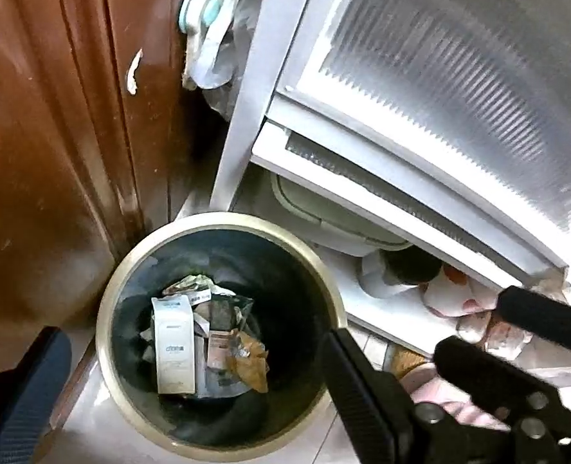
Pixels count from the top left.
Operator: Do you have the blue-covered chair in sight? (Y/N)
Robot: N.
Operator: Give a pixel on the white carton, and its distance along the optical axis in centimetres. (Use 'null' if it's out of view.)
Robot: (174, 354), 46.8 centimeters
